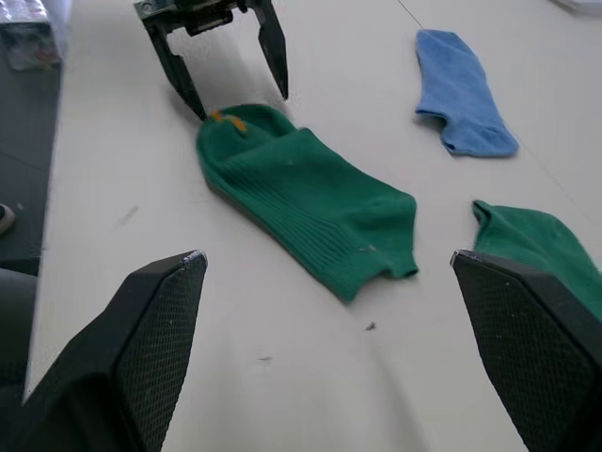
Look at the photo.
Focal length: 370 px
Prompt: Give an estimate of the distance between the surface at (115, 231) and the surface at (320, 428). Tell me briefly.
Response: I get 15 cm.

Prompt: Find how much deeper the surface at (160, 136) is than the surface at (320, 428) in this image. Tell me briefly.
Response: 9 cm.

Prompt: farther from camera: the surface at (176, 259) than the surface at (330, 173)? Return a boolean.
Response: False

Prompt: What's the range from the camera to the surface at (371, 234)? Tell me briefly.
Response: The depth is 24 cm.

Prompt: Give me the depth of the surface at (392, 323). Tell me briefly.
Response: Roughly 21 cm from the viewpoint.

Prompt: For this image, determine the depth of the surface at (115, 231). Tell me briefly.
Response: That's 21 cm.

